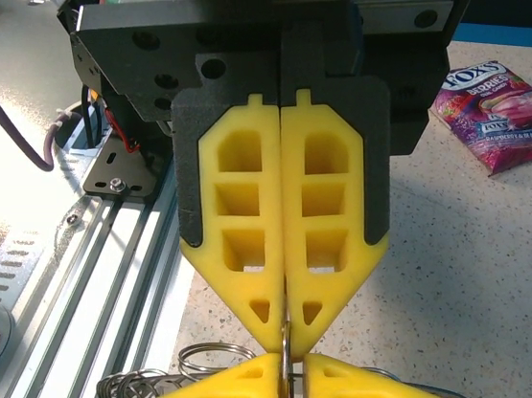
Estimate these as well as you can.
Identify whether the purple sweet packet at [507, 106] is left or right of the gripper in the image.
Right.
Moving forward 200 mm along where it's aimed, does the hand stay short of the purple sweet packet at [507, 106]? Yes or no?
Yes.
